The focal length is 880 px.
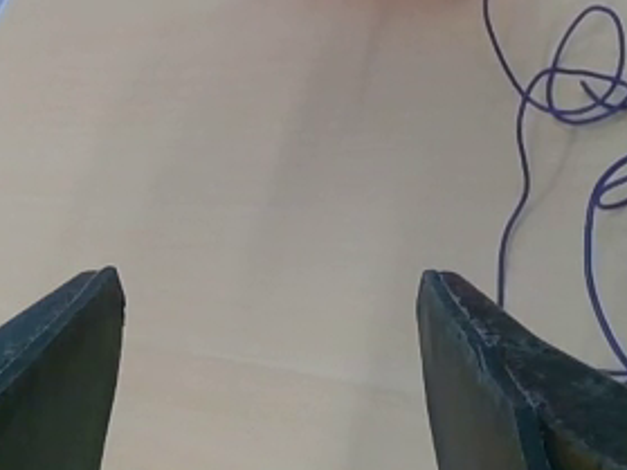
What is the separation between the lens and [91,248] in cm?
46.5

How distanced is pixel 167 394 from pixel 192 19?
0.239 m

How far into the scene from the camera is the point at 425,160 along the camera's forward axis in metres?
0.369

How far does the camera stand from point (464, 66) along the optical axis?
382 millimetres

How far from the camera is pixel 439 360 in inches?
5.12

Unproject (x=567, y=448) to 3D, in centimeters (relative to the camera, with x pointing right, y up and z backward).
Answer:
(2.1, -1.8, -7.5)

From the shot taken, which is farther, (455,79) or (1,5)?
(1,5)

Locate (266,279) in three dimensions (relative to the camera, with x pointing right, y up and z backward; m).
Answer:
(-0.021, -0.019, -0.387)

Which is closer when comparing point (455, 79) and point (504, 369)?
point (504, 369)

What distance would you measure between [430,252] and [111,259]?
183 millimetres

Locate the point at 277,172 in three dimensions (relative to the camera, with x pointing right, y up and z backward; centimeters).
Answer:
(-1.7, 3.0, -41.5)

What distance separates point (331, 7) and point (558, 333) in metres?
0.226

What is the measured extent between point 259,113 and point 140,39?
0.140 meters

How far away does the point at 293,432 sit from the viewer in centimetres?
34.1

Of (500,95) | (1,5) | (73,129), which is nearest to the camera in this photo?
(500,95)

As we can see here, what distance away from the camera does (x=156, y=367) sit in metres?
0.397

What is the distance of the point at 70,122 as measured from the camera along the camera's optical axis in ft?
1.765

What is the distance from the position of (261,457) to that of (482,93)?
0.173 metres

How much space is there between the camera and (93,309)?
0.429 ft

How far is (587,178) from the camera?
1.059ft

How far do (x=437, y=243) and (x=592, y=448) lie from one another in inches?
10.75

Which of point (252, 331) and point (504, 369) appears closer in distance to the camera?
point (504, 369)

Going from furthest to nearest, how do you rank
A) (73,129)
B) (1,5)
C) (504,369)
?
(1,5), (73,129), (504,369)
